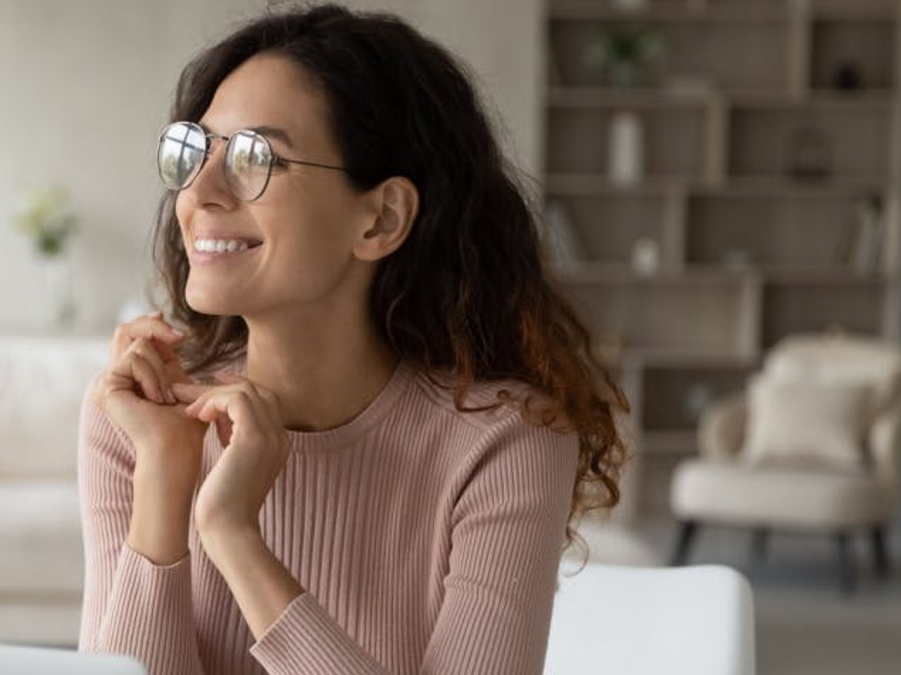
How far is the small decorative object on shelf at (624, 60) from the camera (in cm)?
715.6
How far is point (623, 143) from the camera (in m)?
7.16
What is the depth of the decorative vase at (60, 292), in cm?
691.4
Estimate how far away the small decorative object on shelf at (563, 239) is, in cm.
730.9
